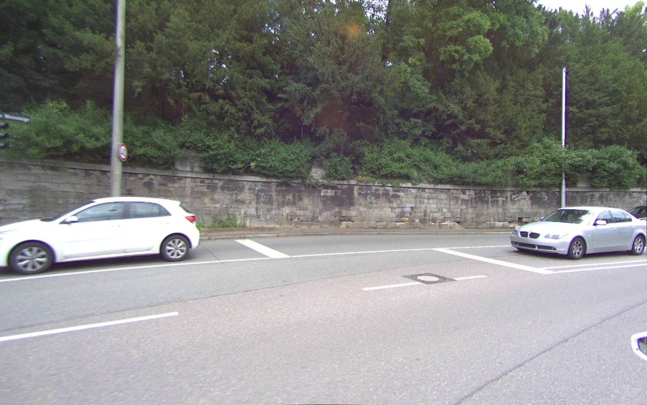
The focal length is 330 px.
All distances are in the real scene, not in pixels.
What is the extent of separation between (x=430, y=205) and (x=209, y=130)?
1122cm

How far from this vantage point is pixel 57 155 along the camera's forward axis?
37.4 ft

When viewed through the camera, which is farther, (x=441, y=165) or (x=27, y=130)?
(x=441, y=165)

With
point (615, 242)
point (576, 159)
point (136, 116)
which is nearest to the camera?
point (615, 242)

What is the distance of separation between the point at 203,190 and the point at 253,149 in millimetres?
2779

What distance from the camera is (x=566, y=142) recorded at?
64.1 ft

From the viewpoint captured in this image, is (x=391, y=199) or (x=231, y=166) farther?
(x=391, y=199)

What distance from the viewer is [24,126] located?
407 inches

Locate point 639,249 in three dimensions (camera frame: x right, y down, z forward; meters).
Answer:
(10.32, 1.41, 10.93)

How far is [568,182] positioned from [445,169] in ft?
28.6

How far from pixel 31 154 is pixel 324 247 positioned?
10035 millimetres

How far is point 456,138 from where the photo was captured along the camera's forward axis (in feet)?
63.7

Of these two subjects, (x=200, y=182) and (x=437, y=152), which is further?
(x=437, y=152)

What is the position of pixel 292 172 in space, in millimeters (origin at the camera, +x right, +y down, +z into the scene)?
(-1504, -1411, 14916)

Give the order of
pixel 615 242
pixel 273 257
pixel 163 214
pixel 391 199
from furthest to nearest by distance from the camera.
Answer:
pixel 391 199
pixel 615 242
pixel 163 214
pixel 273 257

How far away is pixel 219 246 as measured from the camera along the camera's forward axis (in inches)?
392

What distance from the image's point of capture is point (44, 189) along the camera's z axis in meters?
11.0

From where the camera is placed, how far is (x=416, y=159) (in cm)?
1689

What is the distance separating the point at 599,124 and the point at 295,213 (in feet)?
67.6

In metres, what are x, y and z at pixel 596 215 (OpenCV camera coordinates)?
(8.53, 0.33, 10.48)

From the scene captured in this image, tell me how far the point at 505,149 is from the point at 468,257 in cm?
1226

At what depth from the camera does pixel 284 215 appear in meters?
15.0

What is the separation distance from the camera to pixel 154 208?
769 centimetres
